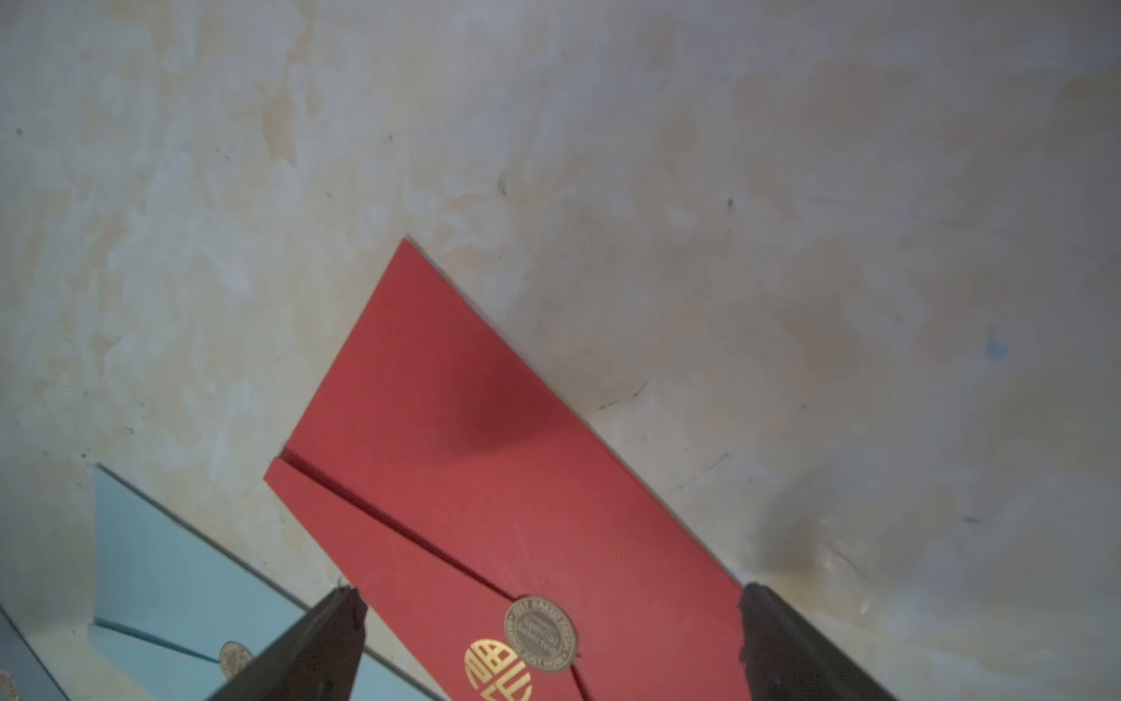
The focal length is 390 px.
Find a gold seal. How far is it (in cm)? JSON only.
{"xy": [539, 626], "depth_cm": 12.9}
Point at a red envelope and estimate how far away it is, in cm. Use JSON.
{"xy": [457, 490], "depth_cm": 13.0}
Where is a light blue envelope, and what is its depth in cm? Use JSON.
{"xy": [177, 600], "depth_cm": 19.1}
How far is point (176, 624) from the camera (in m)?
0.20
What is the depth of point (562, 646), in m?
0.13
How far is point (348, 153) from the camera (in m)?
0.12
